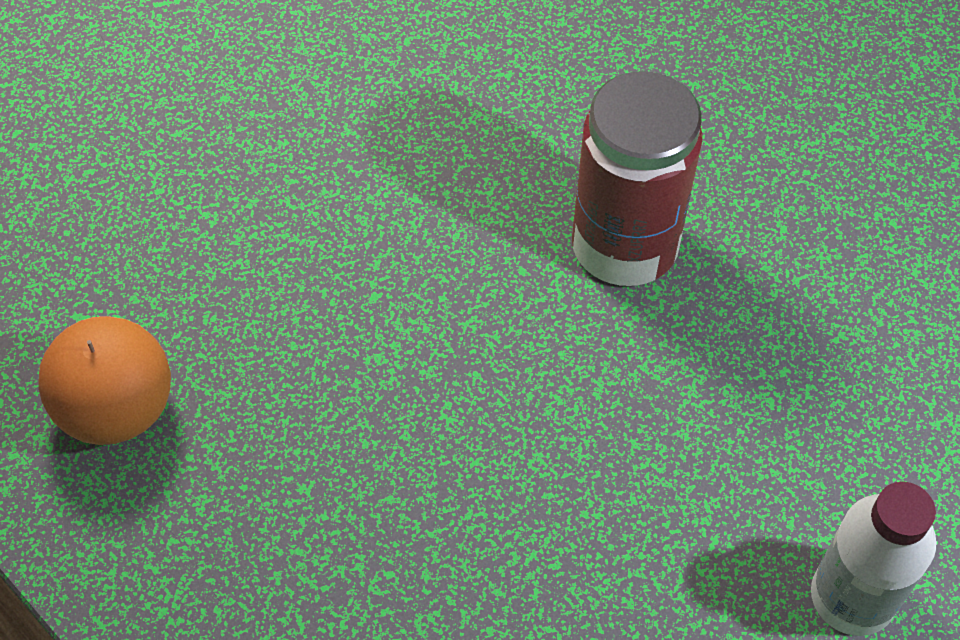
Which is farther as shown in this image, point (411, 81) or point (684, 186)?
point (411, 81)

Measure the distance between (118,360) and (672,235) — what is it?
1.135ft

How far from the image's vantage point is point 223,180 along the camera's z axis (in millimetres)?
1034

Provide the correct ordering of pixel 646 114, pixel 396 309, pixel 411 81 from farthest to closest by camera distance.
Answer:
pixel 411 81, pixel 396 309, pixel 646 114

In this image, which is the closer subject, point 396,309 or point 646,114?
point 646,114

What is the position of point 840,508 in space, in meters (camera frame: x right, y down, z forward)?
(0.216, 0.113, 0.913)

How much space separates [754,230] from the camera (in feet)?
3.33

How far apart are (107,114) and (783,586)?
0.56 m

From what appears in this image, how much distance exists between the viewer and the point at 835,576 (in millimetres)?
834

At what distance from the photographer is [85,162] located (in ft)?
3.42

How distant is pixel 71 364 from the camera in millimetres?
880

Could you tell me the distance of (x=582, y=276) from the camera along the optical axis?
1.00 m

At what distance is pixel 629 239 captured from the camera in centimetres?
94.1

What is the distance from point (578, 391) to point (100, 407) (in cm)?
29.0

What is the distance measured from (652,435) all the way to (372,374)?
0.18 meters

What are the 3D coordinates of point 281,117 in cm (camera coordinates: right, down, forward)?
(-13.9, -14.1, 106.3)

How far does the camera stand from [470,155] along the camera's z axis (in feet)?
3.43
